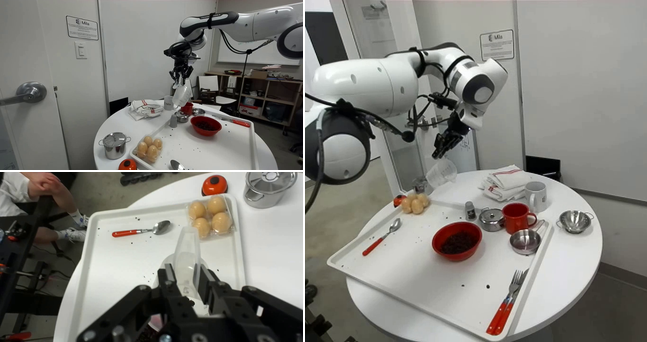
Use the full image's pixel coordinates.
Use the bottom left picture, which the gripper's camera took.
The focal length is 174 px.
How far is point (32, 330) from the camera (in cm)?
142.6
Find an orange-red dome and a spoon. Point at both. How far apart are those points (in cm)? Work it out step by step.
Orange-red dome: at (218, 189), depth: about 47.5 cm
Spoon: at (133, 232), depth: about 52.6 cm
Gap in the image plane: about 26.2 cm
Depth gap = 52.6 - 47.5 = 5.1 cm
Straight-line distance = sqrt(gap in the image plane^2 + depth gap^2) = sqrt(26.2^2 + 5.1^2) = 26.7 cm
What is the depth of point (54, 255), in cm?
164.1
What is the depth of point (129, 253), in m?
0.51
